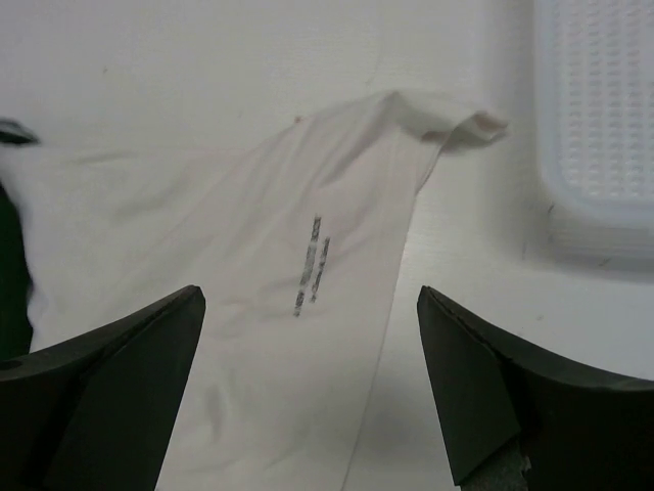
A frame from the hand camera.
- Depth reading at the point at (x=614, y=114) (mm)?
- approximately 342 mm
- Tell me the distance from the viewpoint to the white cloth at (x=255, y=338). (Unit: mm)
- approximately 346 mm
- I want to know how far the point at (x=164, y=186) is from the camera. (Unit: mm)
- approximately 372 mm
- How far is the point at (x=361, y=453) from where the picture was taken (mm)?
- approximately 325 mm
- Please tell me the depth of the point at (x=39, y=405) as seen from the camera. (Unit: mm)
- approximately 65 mm
